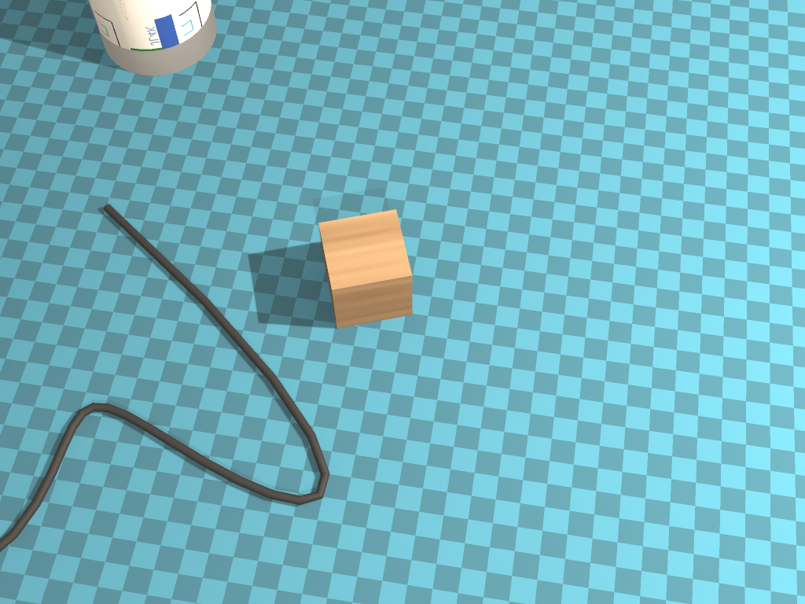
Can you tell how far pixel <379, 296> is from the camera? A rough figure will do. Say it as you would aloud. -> three hundred eighty millimetres
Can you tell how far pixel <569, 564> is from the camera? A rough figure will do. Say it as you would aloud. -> three hundred fifty millimetres
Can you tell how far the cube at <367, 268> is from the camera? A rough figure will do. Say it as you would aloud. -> three hundred seventy-four millimetres
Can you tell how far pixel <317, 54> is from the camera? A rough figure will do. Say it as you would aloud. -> four hundred sixty millimetres
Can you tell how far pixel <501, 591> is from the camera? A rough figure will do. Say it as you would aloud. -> three hundred forty-six millimetres
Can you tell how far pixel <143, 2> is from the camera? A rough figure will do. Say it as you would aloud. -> four hundred nineteen millimetres
